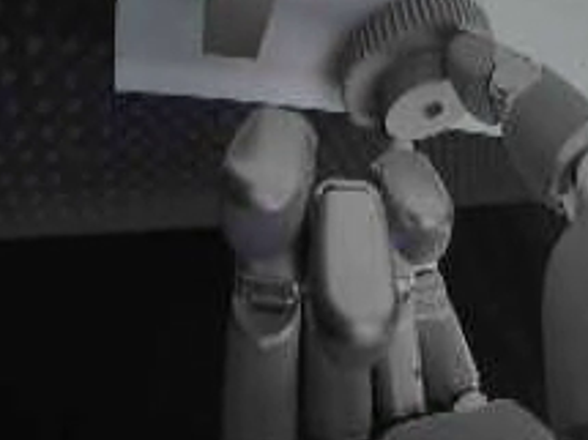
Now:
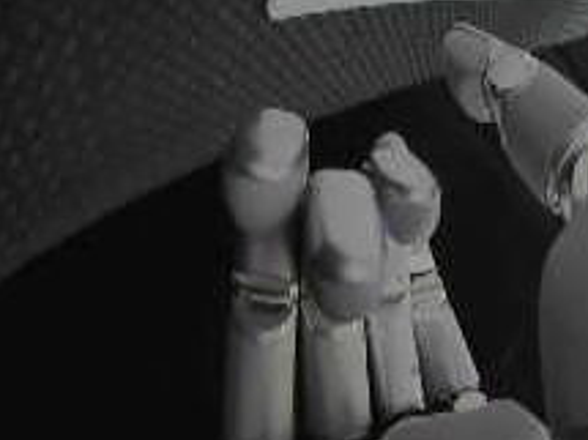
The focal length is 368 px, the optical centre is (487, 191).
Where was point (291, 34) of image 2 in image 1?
[170, 116]
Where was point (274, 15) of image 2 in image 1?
[130, 85]
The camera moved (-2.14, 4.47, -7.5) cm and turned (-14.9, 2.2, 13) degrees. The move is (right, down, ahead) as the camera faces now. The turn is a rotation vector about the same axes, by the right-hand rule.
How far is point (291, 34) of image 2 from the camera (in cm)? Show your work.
Match in image 1: (170, 116)
Lens distortion: too large to triangulate
Depth ≈ 16.7 cm
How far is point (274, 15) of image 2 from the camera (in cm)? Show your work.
Match in image 1: (130, 85)
Lens distortion: too large to triangulate
Depth ≈ 14.4 cm
